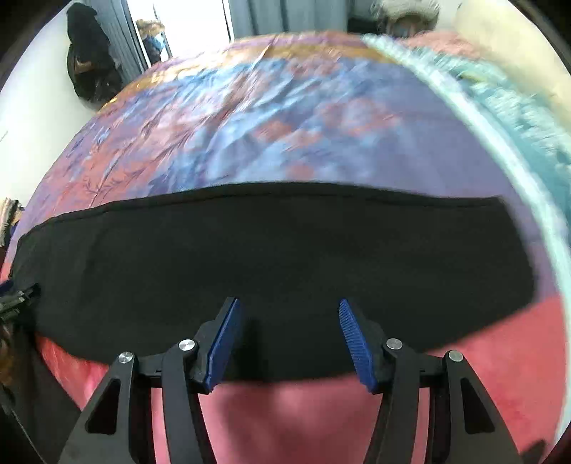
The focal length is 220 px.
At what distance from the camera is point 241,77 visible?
415mm

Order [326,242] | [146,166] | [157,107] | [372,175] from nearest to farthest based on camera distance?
[326,242], [372,175], [146,166], [157,107]

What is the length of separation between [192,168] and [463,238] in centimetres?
30.6

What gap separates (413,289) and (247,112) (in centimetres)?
33.2

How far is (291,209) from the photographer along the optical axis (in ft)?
0.609

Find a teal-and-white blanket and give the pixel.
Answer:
[518, 136]

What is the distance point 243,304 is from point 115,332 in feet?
0.412

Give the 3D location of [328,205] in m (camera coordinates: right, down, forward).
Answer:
(0.035, -0.034, 0.186)

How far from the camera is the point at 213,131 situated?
28.0cm

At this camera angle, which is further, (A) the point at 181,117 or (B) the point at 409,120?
(A) the point at 181,117

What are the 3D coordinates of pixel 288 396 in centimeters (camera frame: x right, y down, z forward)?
(0.0, 9.8, 11.8)

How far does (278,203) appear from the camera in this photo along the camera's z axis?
0.624 feet

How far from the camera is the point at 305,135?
0.838ft

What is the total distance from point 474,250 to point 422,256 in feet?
0.217

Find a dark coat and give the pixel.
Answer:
[89,57]

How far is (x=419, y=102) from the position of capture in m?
0.304

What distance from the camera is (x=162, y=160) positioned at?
258 millimetres

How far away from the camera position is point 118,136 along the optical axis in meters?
0.348

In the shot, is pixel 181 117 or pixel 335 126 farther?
pixel 181 117
